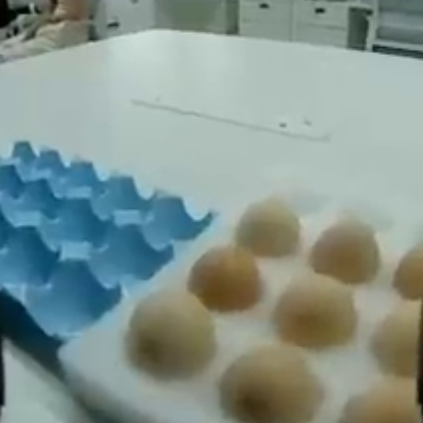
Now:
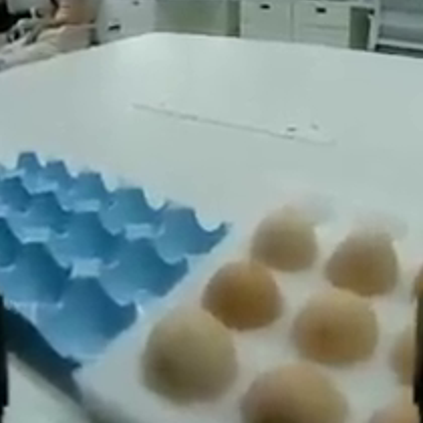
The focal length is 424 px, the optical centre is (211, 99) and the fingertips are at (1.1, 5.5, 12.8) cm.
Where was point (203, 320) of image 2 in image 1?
[186, 302]
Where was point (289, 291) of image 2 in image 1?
[271, 276]
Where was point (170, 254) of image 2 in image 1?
[157, 240]
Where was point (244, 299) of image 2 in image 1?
[228, 283]
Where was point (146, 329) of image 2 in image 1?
[129, 310]
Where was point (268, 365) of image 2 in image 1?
[248, 346]
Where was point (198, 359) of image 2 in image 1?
[180, 340]
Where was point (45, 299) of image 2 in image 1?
[34, 280]
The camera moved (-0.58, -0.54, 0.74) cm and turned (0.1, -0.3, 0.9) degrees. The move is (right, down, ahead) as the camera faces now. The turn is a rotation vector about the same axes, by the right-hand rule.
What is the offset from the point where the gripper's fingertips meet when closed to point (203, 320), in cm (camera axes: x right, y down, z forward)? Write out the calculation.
In image 1: (186, 302)
Lens distortion: too large to triangulate
Depth ≈ 16.8 cm
Right of the camera ≈ -0.4 cm
Down from the camera ≈ 9.7 cm
From the fingertips = (right, down, depth) − fingertips = (-0.4, 9.7, 16.8) − (1.1, 5.5, 12.8) = (-1.5, 4.2, 4.0) cm
Is that point where the fingertips would close? no
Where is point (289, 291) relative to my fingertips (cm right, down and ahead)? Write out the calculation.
In image 1: (271, 276)
Lens distortion: too large to triangulate
Depth ≈ 20.6 cm
Right of the camera ≈ 4.1 cm
Down from the camera ≈ 10.1 cm
From the fingertips = (right, down, depth) − fingertips = (4.1, 10.1, 20.6) − (1.1, 5.5, 12.8) = (3.0, 4.6, 7.8) cm
Is that point where the fingertips would close? no
